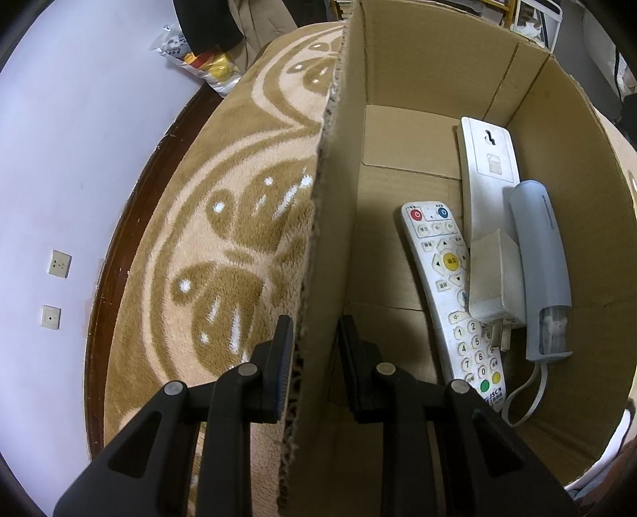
For this image, determine the depth of the white remote near <445, 278>.

129 millimeters

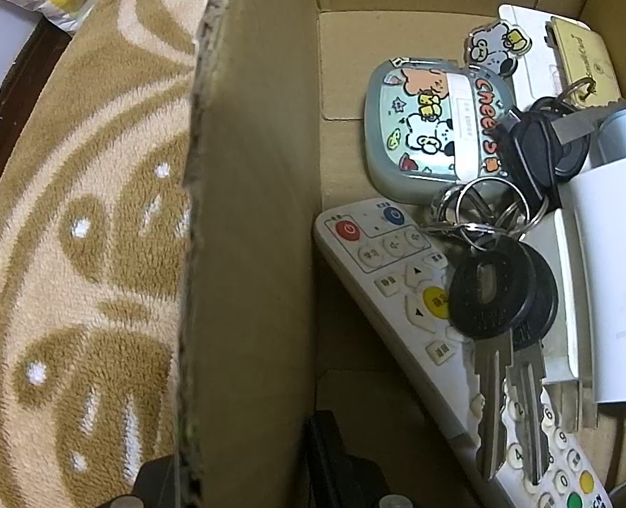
For this image, determine the depth of the spot at pixel <417, 462>.

131 millimeters

